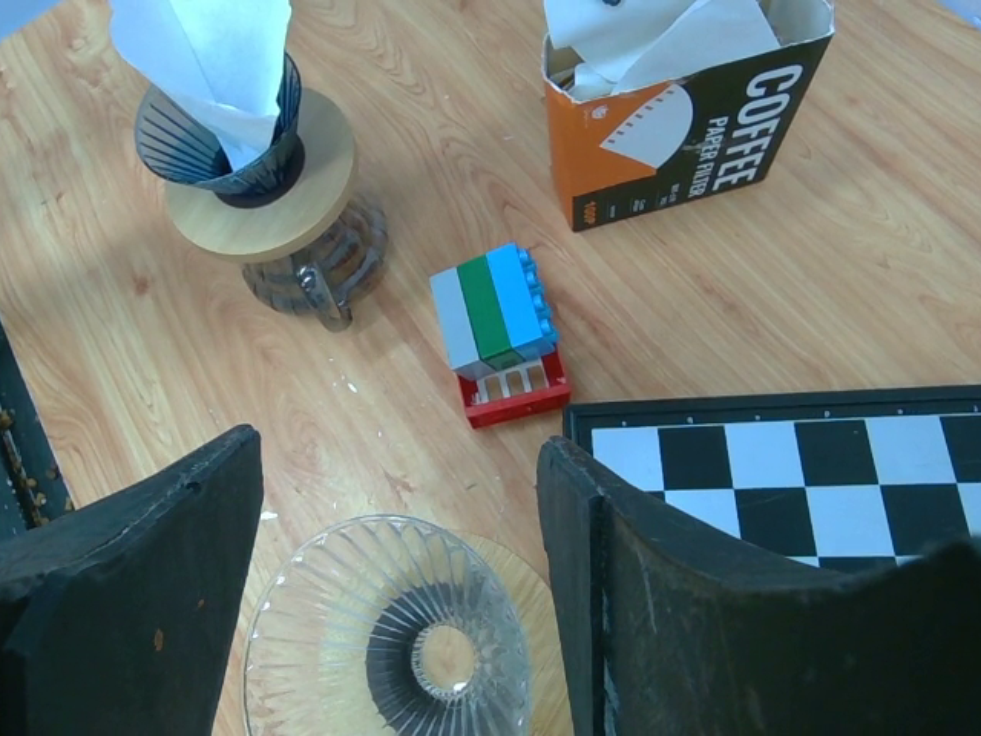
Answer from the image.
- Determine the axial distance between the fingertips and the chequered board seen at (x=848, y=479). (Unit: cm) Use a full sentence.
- Ignoring sideways offset, the chequered board seen at (x=848, y=479) is ahead of the fingertips along the tool axis by 9.1 cm.
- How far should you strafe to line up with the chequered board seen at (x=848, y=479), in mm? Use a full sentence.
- Measured left/right from the fingertips, the chequered board seen at (x=848, y=479) sits 228 mm to the right.
